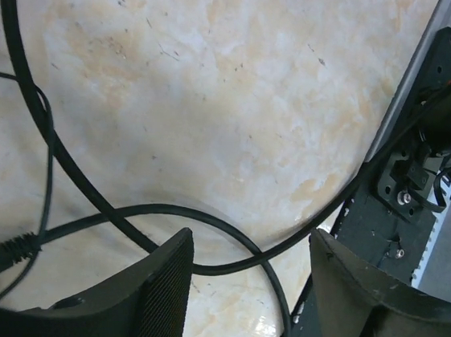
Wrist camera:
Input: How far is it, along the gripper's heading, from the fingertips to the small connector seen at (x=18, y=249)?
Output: 8 millimetres
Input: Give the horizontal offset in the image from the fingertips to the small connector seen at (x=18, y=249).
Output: 117 millimetres to the left
